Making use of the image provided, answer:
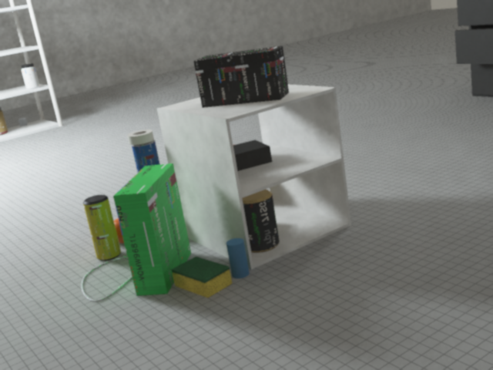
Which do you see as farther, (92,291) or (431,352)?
(92,291)

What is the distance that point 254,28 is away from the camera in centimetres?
492.9

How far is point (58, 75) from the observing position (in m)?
4.102

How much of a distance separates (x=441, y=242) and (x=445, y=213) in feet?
0.471

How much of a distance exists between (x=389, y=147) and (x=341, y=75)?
56.95 inches

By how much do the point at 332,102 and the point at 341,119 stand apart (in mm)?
1018

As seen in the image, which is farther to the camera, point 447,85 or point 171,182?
point 447,85

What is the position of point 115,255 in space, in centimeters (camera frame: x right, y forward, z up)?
(-27.7, 132.4, -15.0)

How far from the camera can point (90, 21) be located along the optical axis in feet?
13.663

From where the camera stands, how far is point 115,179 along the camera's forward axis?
1.933m

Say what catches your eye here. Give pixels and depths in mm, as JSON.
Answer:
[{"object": "sponge", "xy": [202, 277], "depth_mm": 1089}]

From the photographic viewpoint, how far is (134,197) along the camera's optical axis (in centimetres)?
107.4

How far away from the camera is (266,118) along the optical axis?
1.426m

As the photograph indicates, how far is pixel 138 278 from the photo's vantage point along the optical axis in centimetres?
112.6

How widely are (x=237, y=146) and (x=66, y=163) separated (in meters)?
1.120

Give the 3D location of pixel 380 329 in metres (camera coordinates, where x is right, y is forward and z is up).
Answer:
(0.195, 0.909, -0.211)

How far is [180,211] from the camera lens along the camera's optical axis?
124.5 cm

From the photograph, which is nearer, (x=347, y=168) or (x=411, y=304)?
(x=411, y=304)
